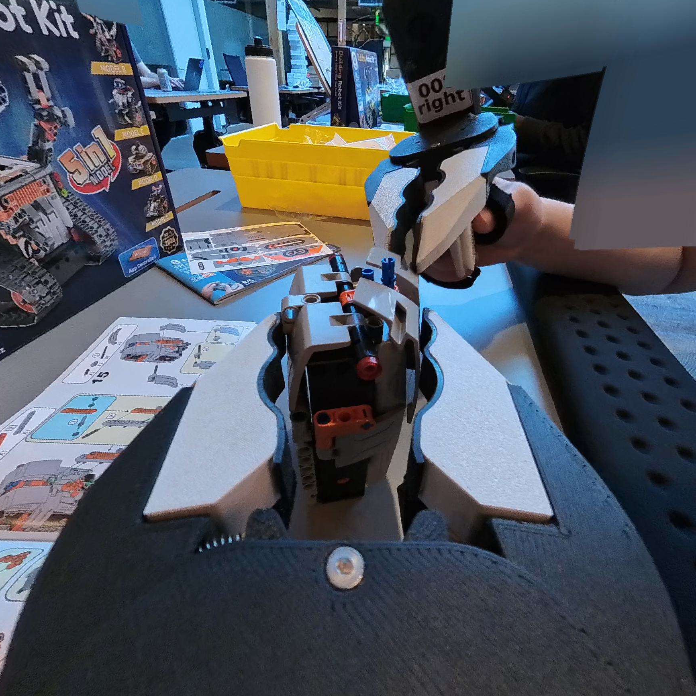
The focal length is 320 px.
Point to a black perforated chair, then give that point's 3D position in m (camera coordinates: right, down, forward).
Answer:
(637,416), at (0.181, 0.042, 0.199)

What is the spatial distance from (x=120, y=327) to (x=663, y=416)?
41.3 centimetres

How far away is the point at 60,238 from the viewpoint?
0.897 ft

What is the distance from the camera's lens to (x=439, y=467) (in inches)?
2.72

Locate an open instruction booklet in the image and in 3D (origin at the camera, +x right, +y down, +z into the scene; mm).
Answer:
[94,395], at (-174, 32, 228)

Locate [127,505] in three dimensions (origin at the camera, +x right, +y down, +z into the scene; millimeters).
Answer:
(-43, 30, 64)

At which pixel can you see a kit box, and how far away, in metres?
(53, 166), 0.255 metres

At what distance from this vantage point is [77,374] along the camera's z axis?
0.245 m

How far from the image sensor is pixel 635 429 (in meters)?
0.192

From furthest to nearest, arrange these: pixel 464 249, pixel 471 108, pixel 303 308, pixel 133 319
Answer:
pixel 133 319 → pixel 471 108 → pixel 464 249 → pixel 303 308

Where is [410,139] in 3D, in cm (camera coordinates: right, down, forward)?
(4.6, -15.4, 23.4)

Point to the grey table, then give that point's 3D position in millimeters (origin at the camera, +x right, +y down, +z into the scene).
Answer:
(470, 316), at (122, -33, 319)

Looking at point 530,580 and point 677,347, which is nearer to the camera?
point 530,580

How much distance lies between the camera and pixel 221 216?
512mm

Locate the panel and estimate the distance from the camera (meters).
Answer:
(388,307), 0.113 meters

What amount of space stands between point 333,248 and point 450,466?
392 mm

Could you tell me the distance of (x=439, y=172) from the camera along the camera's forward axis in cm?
18.4

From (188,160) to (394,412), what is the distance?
4.017 m

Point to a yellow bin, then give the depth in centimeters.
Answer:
[303, 170], 48.2 centimeters

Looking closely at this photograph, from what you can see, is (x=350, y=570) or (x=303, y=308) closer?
(x=350, y=570)

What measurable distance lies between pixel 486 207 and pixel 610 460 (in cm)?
16.0

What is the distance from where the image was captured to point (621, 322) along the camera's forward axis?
278 mm

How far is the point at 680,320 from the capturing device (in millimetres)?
1560
